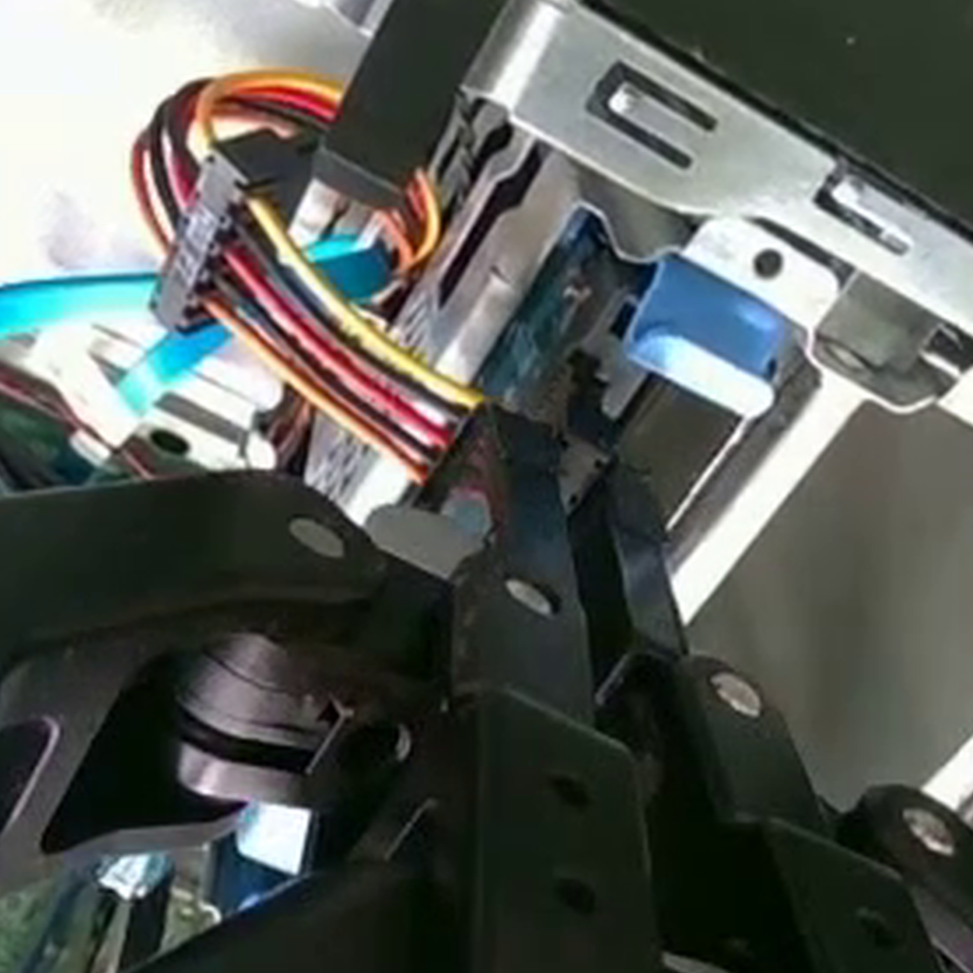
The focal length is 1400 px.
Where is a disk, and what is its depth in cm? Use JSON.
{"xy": [705, 337], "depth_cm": 15.0}
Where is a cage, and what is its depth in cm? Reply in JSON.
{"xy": [911, 250], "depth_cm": 13.5}
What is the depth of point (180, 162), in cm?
16.1
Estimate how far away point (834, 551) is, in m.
0.27
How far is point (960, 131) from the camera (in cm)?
12.4
